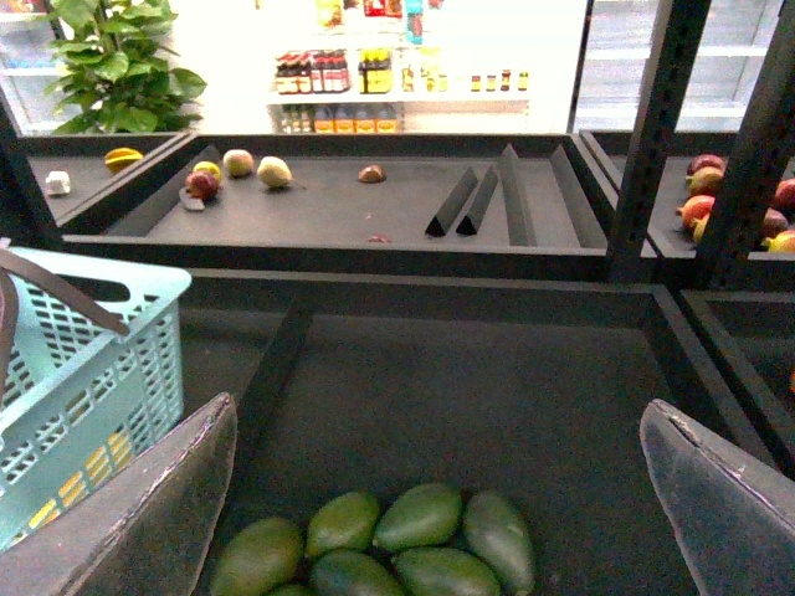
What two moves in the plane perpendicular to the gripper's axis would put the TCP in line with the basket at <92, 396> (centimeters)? Left 27.1 centimeters and down 21.1 centimeters
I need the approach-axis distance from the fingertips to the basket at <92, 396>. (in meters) 0.248 meters
